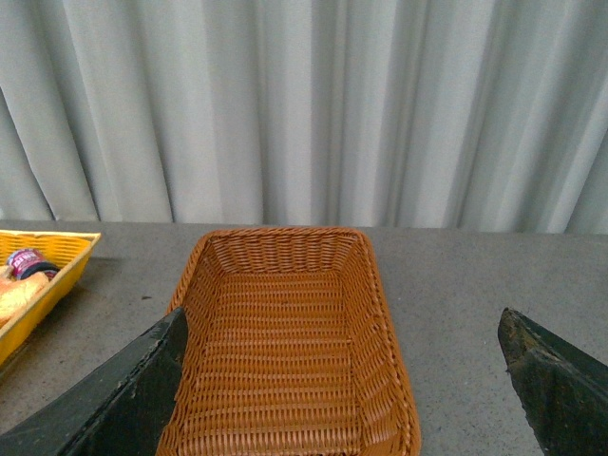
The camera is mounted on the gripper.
where's the basket near <294, 370> from the tool tip, lateral vertical and depth
Answer in inches.
Left by 0.7 inches / down by 10.4 inches / forward by 8.0 inches

